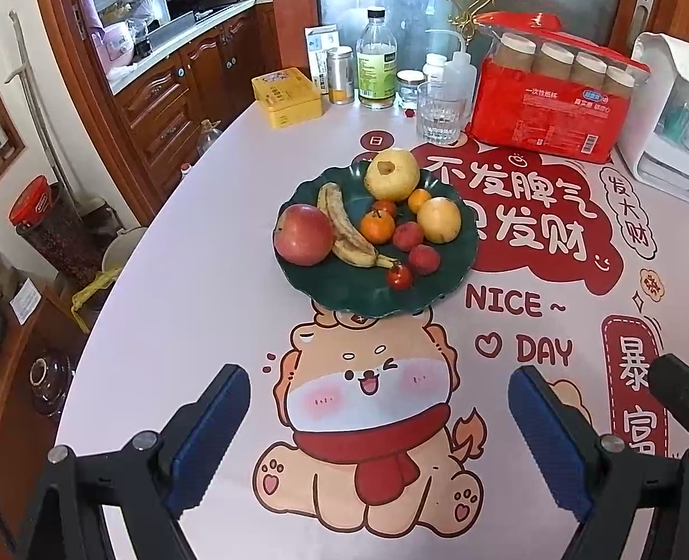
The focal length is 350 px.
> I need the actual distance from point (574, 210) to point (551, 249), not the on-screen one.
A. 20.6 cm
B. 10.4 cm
B
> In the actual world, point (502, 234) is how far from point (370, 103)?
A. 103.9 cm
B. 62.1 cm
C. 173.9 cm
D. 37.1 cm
D
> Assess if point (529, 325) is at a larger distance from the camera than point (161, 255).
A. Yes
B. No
B
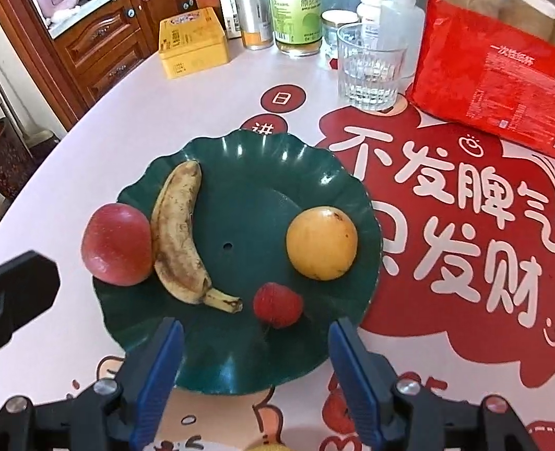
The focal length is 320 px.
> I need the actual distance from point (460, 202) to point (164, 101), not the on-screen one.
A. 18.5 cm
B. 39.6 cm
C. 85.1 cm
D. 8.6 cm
B
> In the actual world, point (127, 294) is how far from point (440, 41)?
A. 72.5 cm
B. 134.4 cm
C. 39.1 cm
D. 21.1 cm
C
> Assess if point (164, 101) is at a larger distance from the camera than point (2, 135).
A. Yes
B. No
B
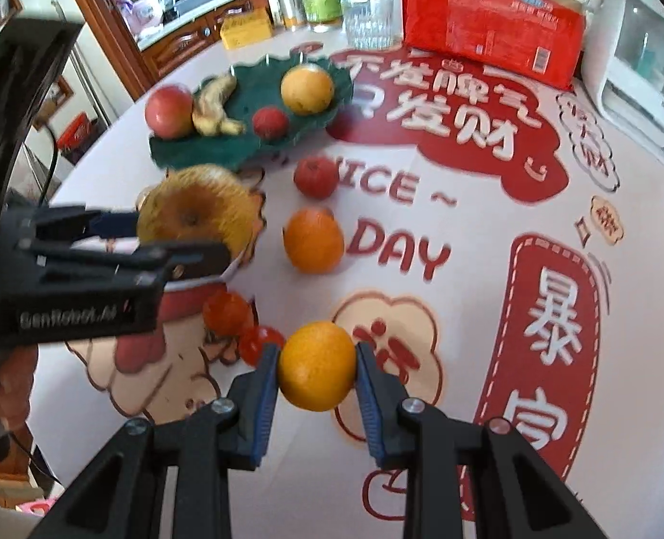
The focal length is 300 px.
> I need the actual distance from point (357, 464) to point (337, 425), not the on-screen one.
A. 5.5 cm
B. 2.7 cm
B
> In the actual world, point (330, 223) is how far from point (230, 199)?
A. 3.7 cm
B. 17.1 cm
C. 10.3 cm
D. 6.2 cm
D
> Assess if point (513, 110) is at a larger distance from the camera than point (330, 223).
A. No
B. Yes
B
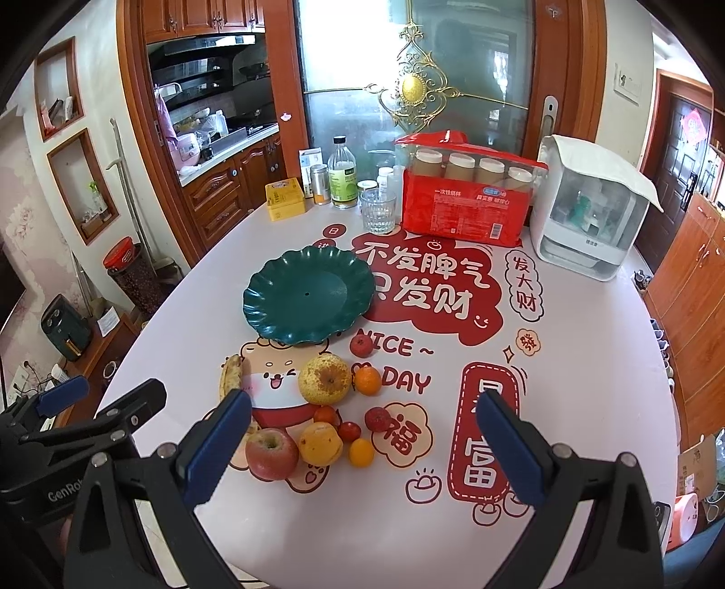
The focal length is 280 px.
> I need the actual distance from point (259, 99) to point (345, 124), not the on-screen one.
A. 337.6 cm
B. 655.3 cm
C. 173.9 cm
C
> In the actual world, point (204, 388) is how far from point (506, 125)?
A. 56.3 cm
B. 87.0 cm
B
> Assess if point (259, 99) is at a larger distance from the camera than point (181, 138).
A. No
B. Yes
B
